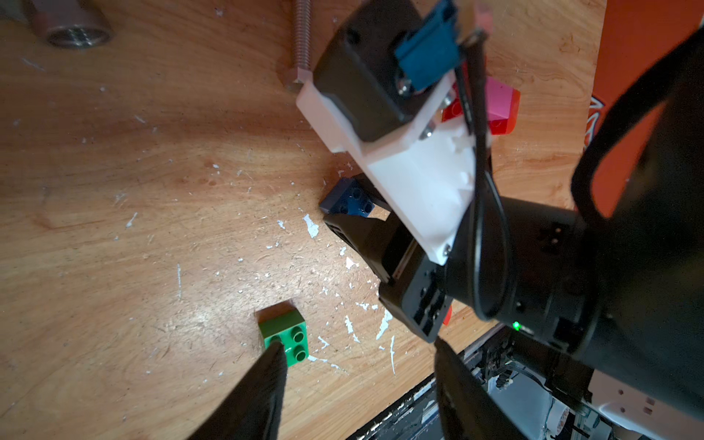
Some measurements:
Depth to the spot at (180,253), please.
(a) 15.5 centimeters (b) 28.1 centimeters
(a)
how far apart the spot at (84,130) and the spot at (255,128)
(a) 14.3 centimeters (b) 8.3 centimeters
(b)
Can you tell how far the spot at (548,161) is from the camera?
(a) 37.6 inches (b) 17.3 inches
(b)
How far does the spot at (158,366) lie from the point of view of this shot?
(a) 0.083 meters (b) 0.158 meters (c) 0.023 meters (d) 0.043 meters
(b)
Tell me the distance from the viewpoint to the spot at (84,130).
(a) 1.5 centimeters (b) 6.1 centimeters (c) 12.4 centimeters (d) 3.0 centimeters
(c)
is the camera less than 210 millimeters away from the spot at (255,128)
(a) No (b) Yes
(b)
